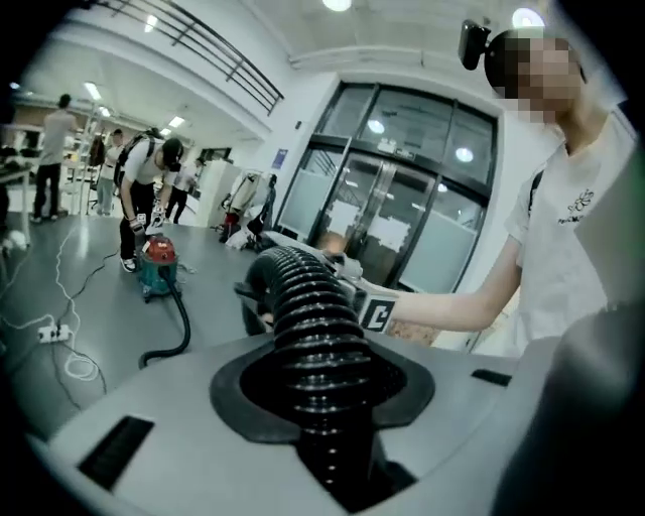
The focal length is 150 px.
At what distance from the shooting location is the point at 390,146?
2.148 metres

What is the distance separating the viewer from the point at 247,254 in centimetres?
267.7

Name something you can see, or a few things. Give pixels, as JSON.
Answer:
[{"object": "vacuum cleaner", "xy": [156, 271]}]

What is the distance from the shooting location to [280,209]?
3211 millimetres

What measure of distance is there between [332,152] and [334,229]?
1.617 m

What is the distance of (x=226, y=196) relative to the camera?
3.324m

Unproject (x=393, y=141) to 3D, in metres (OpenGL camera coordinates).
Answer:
(1.259, 1.973, -2.141)

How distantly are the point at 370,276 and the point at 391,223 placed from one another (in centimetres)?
95.2

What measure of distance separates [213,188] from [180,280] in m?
2.992

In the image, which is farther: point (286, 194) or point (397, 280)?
point (286, 194)

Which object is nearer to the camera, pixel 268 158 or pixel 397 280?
pixel 397 280

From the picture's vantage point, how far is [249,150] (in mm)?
3236

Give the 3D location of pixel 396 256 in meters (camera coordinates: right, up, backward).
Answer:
(1.212, -0.025, -2.297)

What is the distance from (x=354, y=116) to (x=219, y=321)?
412.7 cm

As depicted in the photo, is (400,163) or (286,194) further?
(286,194)

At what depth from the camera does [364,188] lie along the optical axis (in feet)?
8.176

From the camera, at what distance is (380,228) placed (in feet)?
7.884

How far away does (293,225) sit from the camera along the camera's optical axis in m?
3.182
